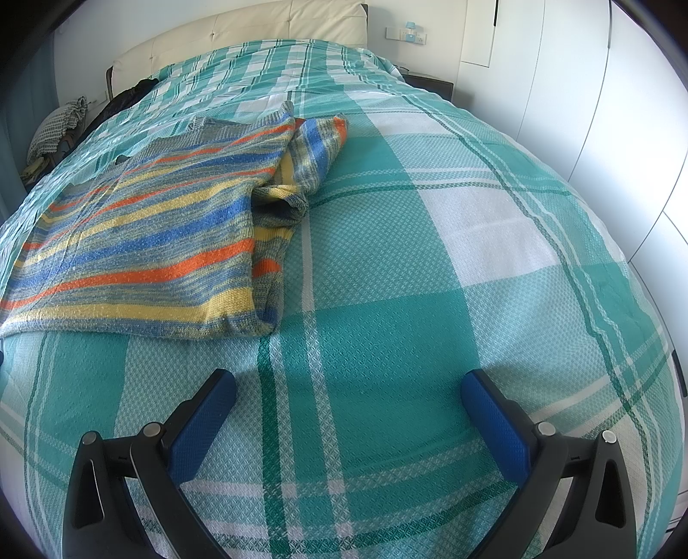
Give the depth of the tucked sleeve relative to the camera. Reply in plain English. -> Looks like 16.2 centimetres.
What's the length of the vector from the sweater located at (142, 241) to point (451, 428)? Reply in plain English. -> I'd say 18.2 centimetres.
